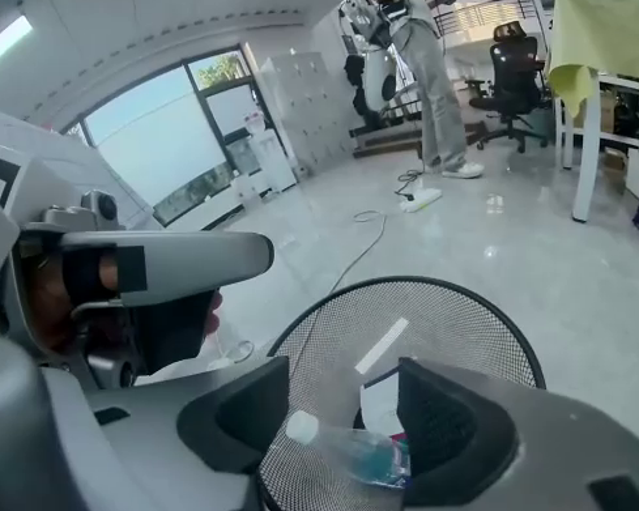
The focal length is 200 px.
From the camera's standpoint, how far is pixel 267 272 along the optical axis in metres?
0.926

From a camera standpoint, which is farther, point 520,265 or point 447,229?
point 447,229

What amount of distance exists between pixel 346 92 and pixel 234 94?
6.429ft

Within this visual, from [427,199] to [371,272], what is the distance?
0.517 metres

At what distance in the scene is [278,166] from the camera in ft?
8.521

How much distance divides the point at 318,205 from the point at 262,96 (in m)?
2.691

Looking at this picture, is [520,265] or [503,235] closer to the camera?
[520,265]

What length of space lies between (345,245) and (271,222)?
0.960 metres

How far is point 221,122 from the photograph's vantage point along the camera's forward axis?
2.593m

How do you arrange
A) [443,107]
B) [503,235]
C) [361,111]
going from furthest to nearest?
[361,111] → [443,107] → [503,235]

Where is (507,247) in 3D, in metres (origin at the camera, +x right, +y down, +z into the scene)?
(0.568, -0.030, 0.450)

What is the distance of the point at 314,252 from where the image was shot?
89.6cm

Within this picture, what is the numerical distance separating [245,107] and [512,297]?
12.431 feet

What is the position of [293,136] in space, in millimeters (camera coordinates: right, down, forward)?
(-415, -1770, 2731)

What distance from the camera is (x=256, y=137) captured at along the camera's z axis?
2344mm

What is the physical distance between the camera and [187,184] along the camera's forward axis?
102.81 inches

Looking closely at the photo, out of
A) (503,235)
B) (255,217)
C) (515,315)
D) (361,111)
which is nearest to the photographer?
(515,315)

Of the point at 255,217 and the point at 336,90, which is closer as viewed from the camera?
the point at 255,217

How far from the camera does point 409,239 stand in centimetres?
68.5

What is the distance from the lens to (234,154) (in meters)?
2.839

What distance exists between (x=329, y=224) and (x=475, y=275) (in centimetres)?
78.6

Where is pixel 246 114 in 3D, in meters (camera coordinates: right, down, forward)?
(-0.979, -1.824, 2.236)

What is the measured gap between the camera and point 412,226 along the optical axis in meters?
0.751
